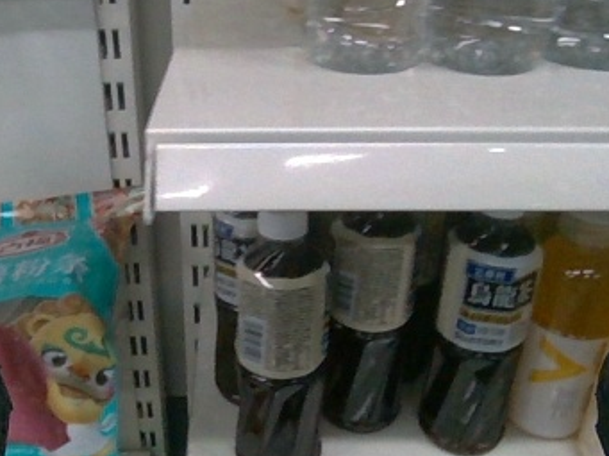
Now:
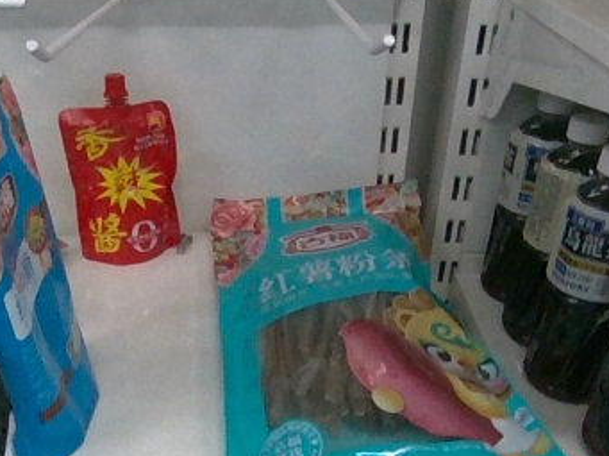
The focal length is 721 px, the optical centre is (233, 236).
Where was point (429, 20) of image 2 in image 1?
[148, 26]
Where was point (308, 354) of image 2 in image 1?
out of view
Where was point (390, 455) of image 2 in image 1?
out of view
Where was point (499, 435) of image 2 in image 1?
[65, 440]
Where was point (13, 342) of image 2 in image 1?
out of view
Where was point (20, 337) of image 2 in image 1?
out of view
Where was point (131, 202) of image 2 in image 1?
out of view
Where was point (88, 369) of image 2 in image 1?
out of view
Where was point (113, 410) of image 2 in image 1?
out of view
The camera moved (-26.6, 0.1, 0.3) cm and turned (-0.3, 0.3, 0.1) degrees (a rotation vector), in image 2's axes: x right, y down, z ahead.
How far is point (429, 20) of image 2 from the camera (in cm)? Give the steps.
Same point in image 1: (148, 26)
Lens distortion: small
Corrected for the turn = (148, 26) rotated by (0.3, -0.3, -0.1) degrees = (144, 22)
Parallax in x = 144 - 429 = -285 px
Pixels from centre = 144 - 233 = -89 px
Depth = (focal length × move right - pixels from centre × move ahead) / parallax = (721 × (-26.6) - (-89) × 0.3) / (-285) = (-19178.6 - (-26.7)) / (-285) = -19151.9 / (-285) = 67.2 cm
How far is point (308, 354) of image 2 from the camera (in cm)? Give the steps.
Same point in image 1: out of view, so can't triangulate
Depth by eye ≈ 50.5 cm
